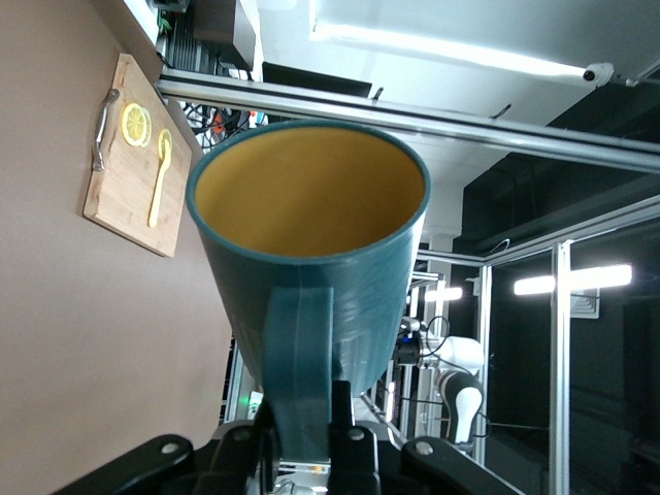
<question>Do you see a small side handle anywhere?</question>
<answer>Yes</answer>
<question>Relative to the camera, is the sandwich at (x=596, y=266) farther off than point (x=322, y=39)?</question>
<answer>This image doesn't seem to have a sandwich in it.</answer>
